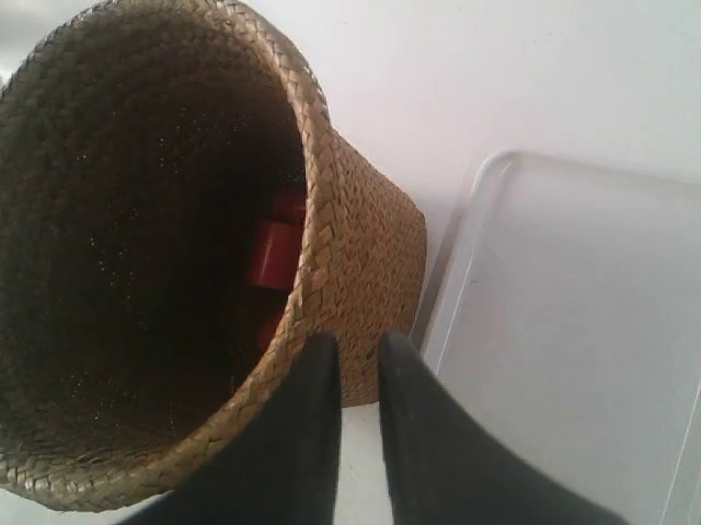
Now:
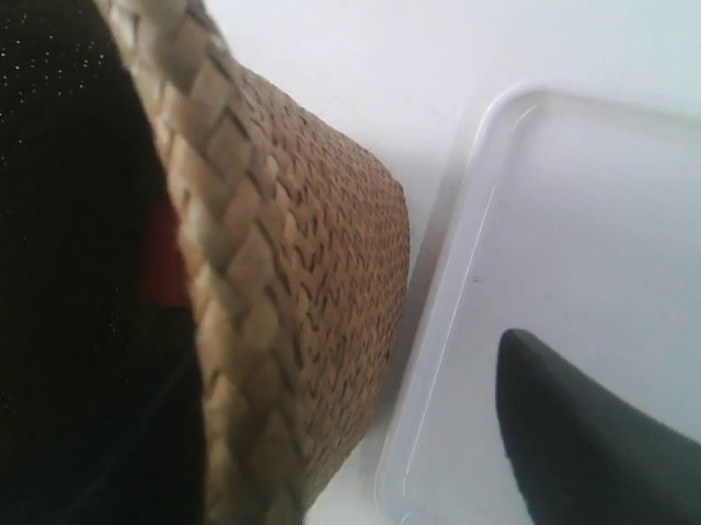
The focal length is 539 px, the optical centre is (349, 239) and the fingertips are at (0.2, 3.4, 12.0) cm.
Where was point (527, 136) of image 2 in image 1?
[506, 183]
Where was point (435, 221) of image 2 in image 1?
[446, 242]
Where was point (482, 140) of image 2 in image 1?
[477, 186]
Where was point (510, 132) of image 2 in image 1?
[495, 181]
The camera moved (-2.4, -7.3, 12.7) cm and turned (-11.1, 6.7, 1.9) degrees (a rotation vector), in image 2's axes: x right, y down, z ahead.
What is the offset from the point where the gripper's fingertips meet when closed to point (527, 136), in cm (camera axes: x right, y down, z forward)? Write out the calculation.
Same point in image 1: (506, 183)
Lens distortion: small
With the camera's turn undone = (506, 183) rotated by (11.1, -6.7, -1.9) degrees = (441, 73)
Disparity in x = 441 − 527 = -86 px
Pixels from centre = 441 − 349 = 92 px
Depth = (focal length × move right − pixels from centre × move ahead) ÷ disparity = (539 × (-2.4) − 92 × 12.7) ÷ (-86) = (-1293.6 − 1168.4) ÷ (-86) = -2462 ÷ (-86) = 28.6 cm
Right of the camera = (x − centre x) × depth ÷ focal length = (527 − 349) × 28.6 ÷ 539 = 9.4 cm
Down from the camera = (y − centre y) × depth ÷ focal length = (136 − 239) × 28.6 ÷ 539 = -5.5 cm
Offset = (right, down, depth) − fingertips = (9.4, -5.5, 28.6) − (0.2, 3.4, 12.0) = (9.2, -8.9, 16.6) cm
Would closing now pinch that exact spot? no
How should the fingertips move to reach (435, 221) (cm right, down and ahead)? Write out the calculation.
Same point in image 1: (446, 242)
Lens distortion: small
With the camera's turn undone = (446, 242) rotated by (11.1, -6.7, -1.9) degrees = (381, 135)
Disparity in y = 135 − 221 = -86 px
Pixels from centre = 135 − 239 = -104 px
Depth = (focal length × move down − pixels from centre × move ahead) ÷ disparity = (539 × (-7.3) − (-104) × 12.7) ÷ (-86) = (-3934.7 − (-1320.8)) ÷ (-86) = -2613.9 ÷ (-86) = 30.4 cm
Right of the camera = (x − centre x) × depth ÷ focal length = (435 − 349) × 30.4 ÷ 539 = 4.9 cm
Down from the camera = (y − centre y) × depth ÷ focal length = (221 − 239) × 30.4 ÷ 539 = -1.0 cm
Offset = (right, down, depth) − fingertips = (4.9, -1.0, 30.4) − (0.2, 3.4, 12.0) = (4.7, -4.4, 18.4) cm
Would closing now pinch that exact spot? no
